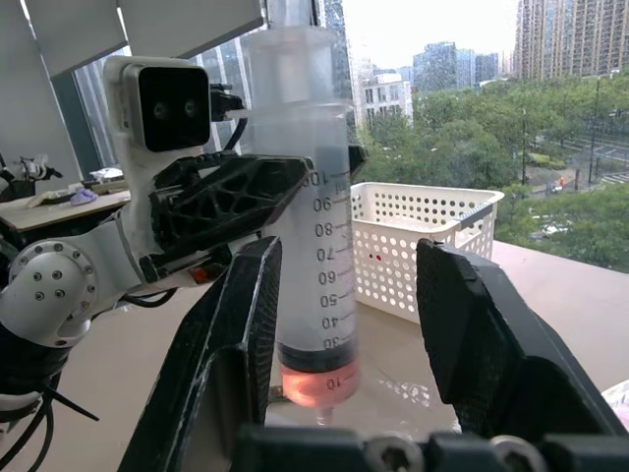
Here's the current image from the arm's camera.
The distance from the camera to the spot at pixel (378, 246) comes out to 0.443 m.
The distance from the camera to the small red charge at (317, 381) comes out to 0.188 m.
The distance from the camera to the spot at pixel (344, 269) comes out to 0.180 m.
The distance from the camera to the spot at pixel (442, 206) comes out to 0.524 m.
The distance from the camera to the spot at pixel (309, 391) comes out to 0.190 m.
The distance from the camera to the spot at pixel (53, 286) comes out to 0.224 m.
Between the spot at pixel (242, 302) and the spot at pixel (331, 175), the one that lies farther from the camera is the spot at pixel (331, 175).
